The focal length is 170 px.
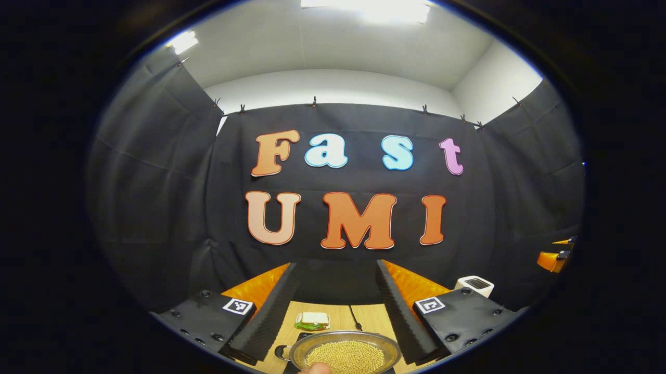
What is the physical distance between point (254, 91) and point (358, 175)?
1.722 m

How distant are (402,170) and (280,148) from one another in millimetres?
695

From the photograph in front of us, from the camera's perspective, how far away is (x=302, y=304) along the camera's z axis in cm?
65.8

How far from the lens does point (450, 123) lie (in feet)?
2.968

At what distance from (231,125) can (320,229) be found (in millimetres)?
1000

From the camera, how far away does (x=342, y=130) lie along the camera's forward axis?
0.913 meters

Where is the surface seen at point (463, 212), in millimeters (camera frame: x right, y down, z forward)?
(777, 156, 749)

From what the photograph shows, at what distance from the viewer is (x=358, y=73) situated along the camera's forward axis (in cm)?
155.0

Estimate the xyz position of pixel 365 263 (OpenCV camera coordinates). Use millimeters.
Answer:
(164, 421, 739)

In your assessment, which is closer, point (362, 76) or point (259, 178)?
point (259, 178)

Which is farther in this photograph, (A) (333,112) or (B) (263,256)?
(A) (333,112)

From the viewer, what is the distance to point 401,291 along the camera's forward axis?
84mm

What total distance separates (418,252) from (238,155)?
1.218m

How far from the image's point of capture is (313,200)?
809 mm

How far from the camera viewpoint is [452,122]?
906mm

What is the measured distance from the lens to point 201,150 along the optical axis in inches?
28.88

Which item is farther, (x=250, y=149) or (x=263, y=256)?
(x=250, y=149)
